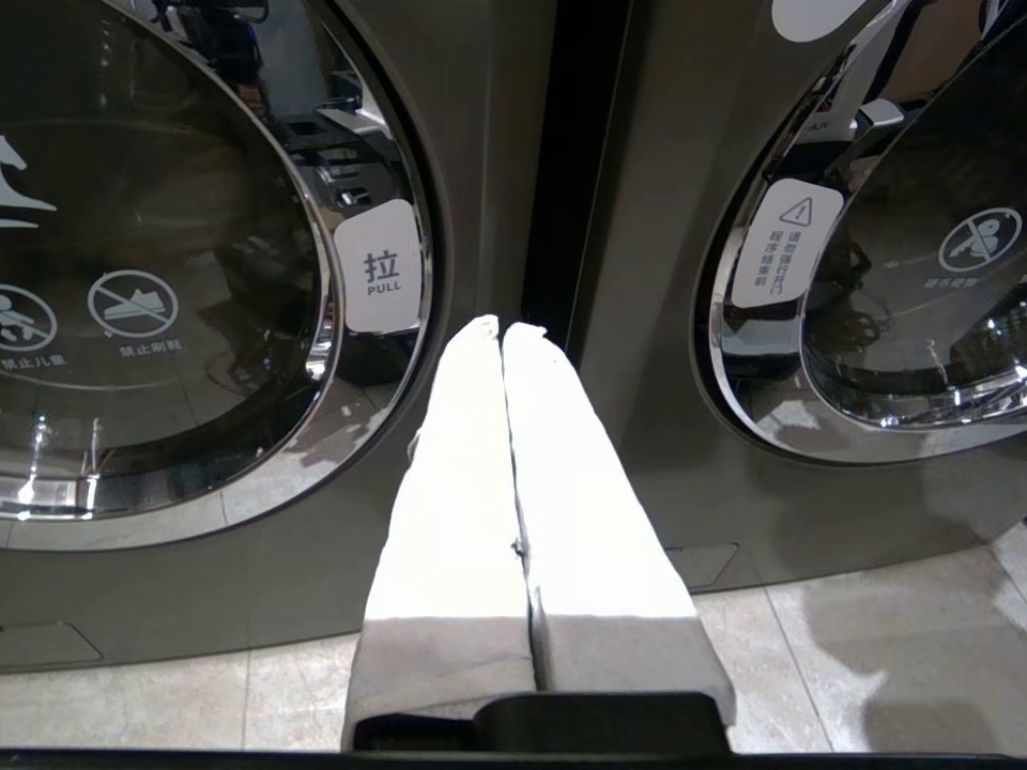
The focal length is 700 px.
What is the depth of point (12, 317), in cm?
43.7
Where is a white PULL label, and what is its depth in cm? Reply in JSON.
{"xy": [381, 267], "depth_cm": 44.2}
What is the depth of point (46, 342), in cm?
45.5
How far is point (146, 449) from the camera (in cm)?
54.9
